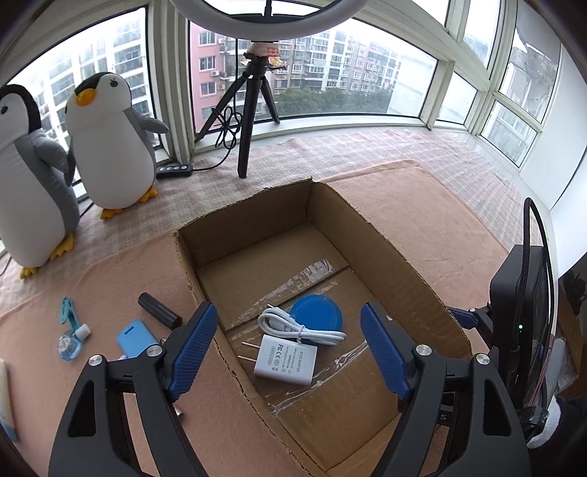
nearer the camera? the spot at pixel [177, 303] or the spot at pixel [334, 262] the spot at pixel [177, 303]
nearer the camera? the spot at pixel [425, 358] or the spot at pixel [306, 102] the spot at pixel [425, 358]
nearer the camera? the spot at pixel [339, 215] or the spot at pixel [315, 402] the spot at pixel [315, 402]
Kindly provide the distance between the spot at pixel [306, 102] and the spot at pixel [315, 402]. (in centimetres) 57.0 cm
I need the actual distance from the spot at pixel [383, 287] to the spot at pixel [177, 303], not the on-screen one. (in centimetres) 21.5 cm
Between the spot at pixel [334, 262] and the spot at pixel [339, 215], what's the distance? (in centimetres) 5.4 cm
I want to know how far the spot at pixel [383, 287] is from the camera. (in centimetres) 22.1 cm
